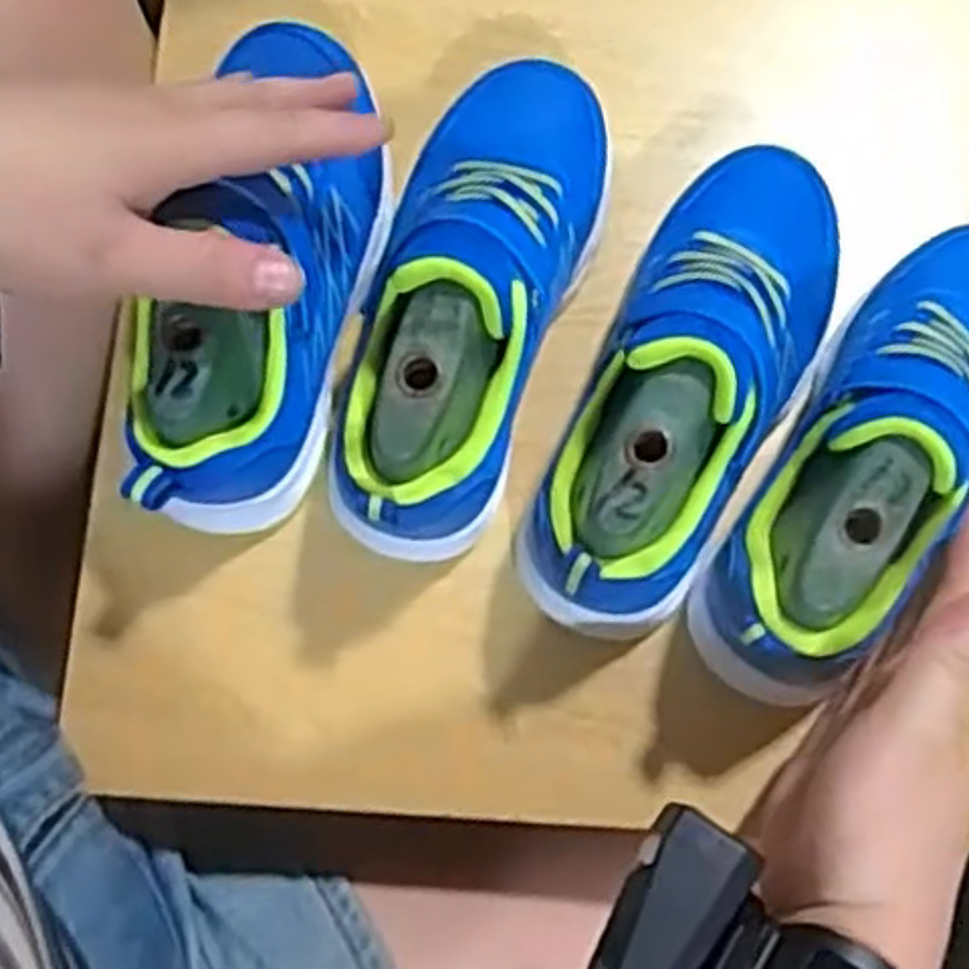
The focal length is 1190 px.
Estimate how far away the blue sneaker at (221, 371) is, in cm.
44.6
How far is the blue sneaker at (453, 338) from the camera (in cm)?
44.7
